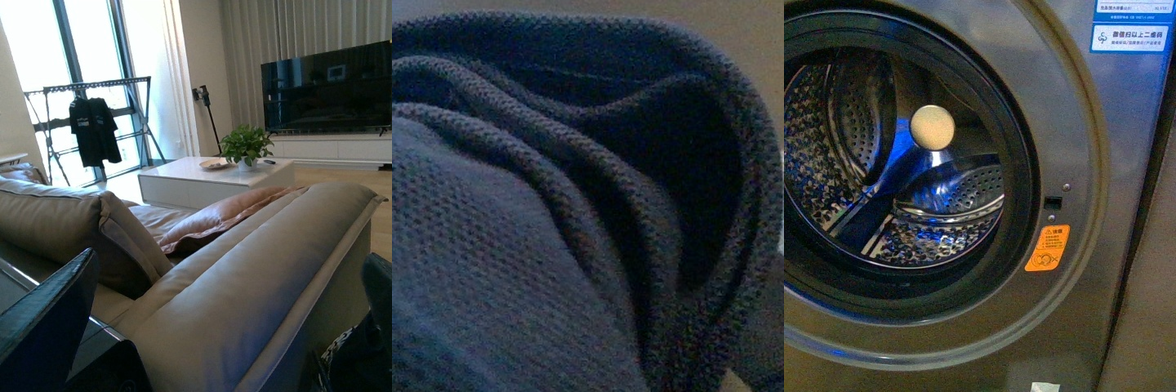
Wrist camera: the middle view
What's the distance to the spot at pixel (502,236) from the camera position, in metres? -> It's roughly 0.063 metres from the lens.
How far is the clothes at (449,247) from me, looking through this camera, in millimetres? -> Close to 60 millimetres.
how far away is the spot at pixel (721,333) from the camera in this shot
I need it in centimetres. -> 7.1 centimetres, roughly.
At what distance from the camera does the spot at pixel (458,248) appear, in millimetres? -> Depth: 60 millimetres.
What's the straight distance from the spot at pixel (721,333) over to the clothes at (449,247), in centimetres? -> I'd say 3.7 centimetres.
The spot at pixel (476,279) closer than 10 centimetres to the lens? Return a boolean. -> true
